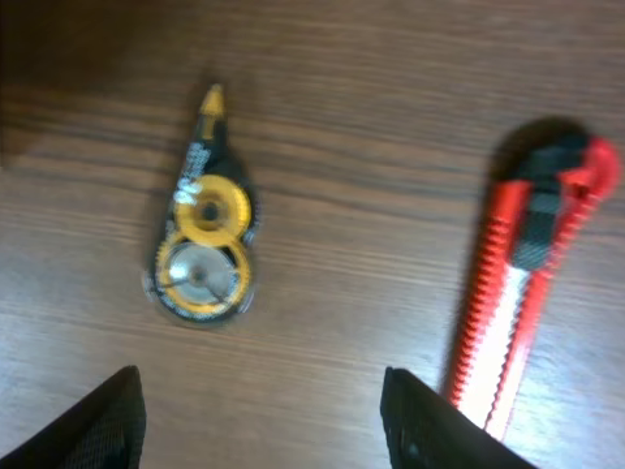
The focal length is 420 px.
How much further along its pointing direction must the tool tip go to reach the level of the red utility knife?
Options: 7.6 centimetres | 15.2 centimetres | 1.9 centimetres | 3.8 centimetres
7.6 centimetres
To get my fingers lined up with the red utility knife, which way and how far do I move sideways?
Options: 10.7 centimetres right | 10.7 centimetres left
10.7 centimetres right
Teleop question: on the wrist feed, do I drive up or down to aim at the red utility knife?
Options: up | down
up
